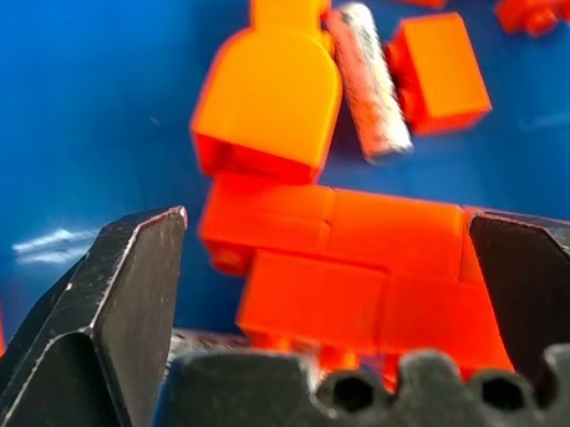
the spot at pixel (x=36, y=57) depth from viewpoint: 14.6 cm
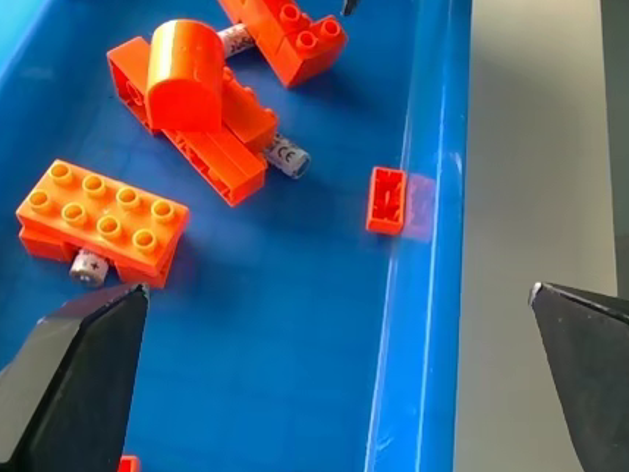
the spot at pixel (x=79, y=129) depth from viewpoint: 26.0 cm
